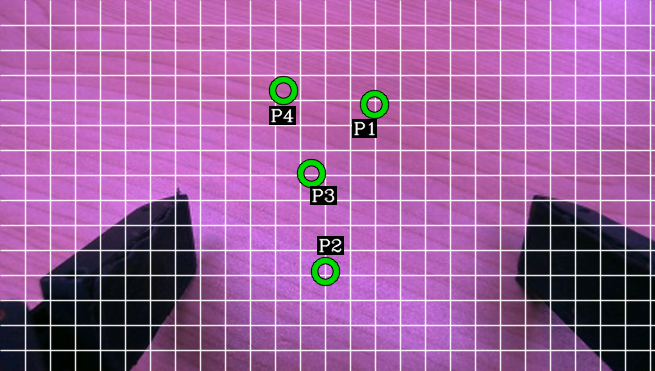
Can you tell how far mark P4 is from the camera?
Approximately 126 mm
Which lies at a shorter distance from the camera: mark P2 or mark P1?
Mark P2
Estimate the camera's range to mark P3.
Approximately 110 mm
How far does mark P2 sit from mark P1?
Approximately 63 mm
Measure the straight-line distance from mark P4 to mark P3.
Approximately 37 mm
